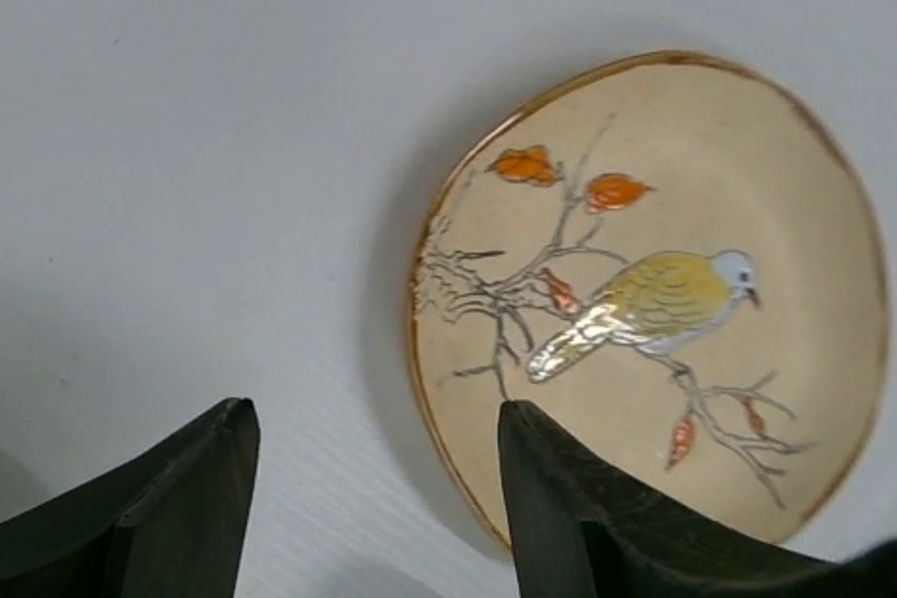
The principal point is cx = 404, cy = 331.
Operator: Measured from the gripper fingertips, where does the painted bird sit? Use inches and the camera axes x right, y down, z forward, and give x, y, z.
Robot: 4.2, -1.1, 5.5
